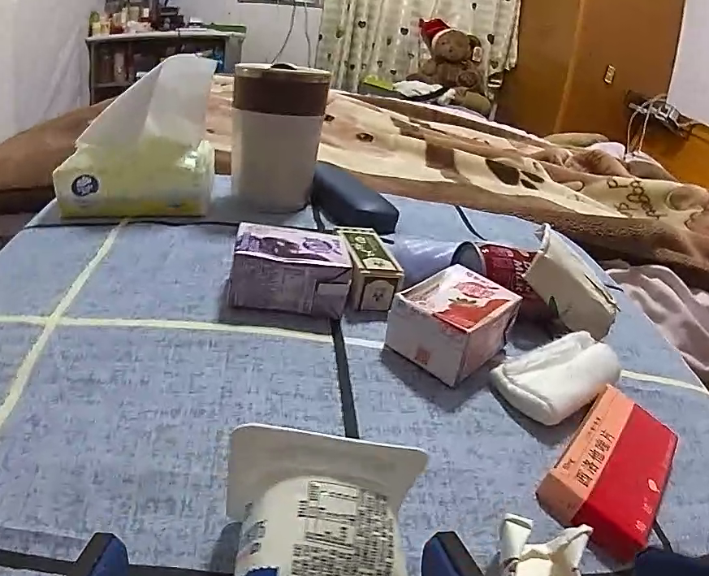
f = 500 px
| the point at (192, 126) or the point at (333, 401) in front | point at (333, 401) |
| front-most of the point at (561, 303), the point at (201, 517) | point at (201, 517) |
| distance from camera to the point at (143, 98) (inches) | 15 |
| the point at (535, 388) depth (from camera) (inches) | 10 |
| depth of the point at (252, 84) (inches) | 16 |
